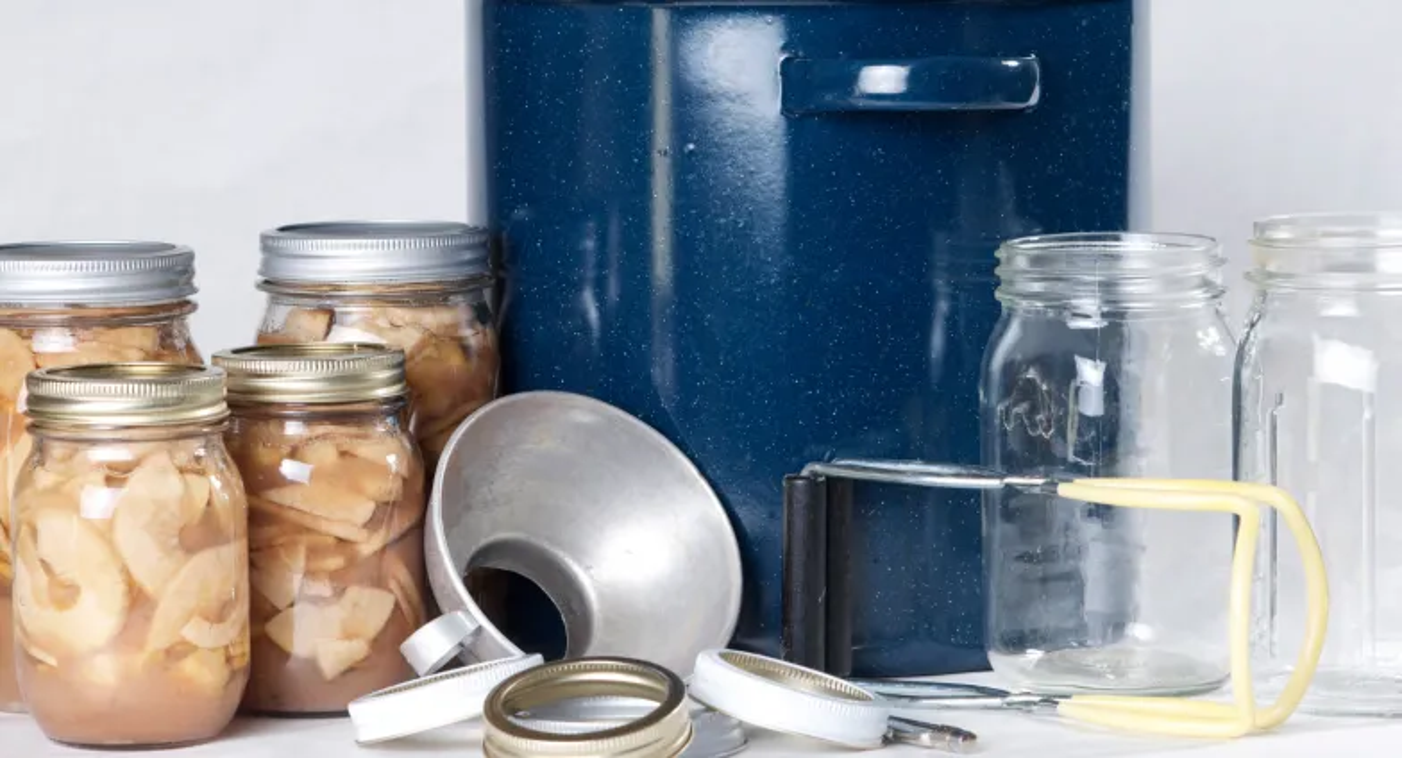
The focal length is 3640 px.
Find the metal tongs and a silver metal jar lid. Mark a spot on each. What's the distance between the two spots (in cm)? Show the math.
Metal tongs: pixel (1122, 712), depth ≈ 128.2 cm
Silver metal jar lid: pixel (372, 252), depth ≈ 138.5 cm
Offset in the image plane ≈ 31.9 cm
Depth offset = 138.5 - 128.2 = 10.3 cm
Straight-line distance = sqrt(offset in the image plane^2 + depth offset^2) = sqrt(31.9^2 + 10.3^2) = 33.5 cm
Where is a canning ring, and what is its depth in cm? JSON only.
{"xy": [789, 699], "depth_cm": 124.4}
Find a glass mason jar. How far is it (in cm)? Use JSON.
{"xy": [1107, 413], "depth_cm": 134.5}
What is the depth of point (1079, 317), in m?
1.334
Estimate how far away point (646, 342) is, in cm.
137.8
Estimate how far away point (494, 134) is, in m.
1.430
